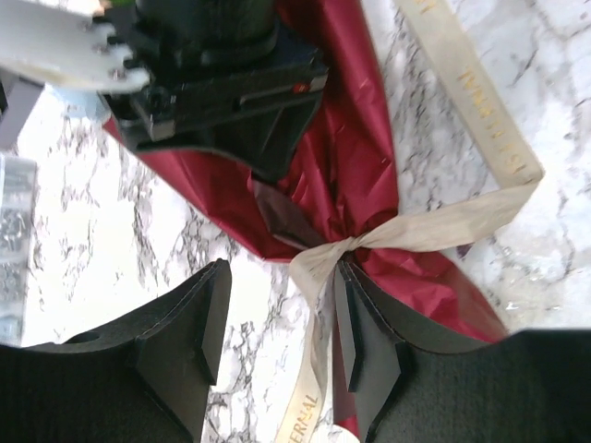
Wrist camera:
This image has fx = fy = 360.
What's the z-distance of the dark maroon sheet-wrapped bouquet near (342, 157) from the camera?
1: 228mm
2: 369mm
-> 1
Which is the more distant of the white marble counter near (112, 231) and the spot at pixel (548, 146)?
1: the spot at pixel (548, 146)
2: the white marble counter near (112, 231)
-> 2
in the picture how much farther away the spot at pixel (492, 73) is than the spot at pixel (192, 144)
1: 60mm
2: 28mm
-> 1
Straight-line distance, the white marble counter near (112, 231) to the dark maroon sheet-wrapped bouquet near (342, 157)?
1: 70mm
2: 125mm
3: 222mm
-> 3
Could you estimate how far the spot at pixel (77, 268) is from the camera?
1: 192mm
2: 336mm
-> 2
i need the depth for the spot at pixel (426, 301)
1: 561mm
2: 958mm
3: 329mm
4: 192mm
-> 4
